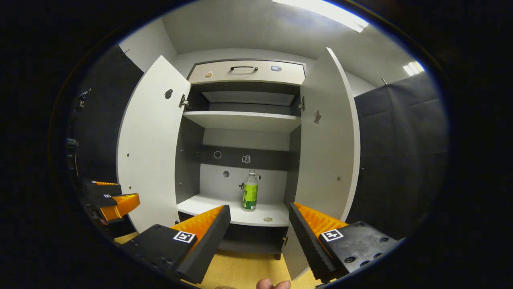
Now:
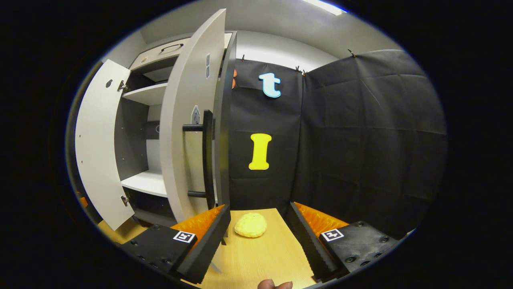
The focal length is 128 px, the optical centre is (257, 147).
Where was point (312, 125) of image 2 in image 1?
hidden
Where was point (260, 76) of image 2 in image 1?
hidden
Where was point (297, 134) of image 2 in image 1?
hidden
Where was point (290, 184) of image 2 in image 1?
hidden
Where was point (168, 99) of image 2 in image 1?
[357, 165]
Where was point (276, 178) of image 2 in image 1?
hidden
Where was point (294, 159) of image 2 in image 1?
hidden
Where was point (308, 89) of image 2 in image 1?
hidden
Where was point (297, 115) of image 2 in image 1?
hidden
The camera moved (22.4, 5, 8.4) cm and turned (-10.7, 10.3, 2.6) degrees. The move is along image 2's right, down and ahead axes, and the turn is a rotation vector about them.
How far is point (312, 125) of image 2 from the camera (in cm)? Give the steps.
Match in image 1: hidden, so can't triangulate
Depth by eye ≈ 97.0 cm
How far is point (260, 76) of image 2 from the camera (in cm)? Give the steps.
Match in image 1: hidden, so can't triangulate
Depth by eye ≈ 97.8 cm
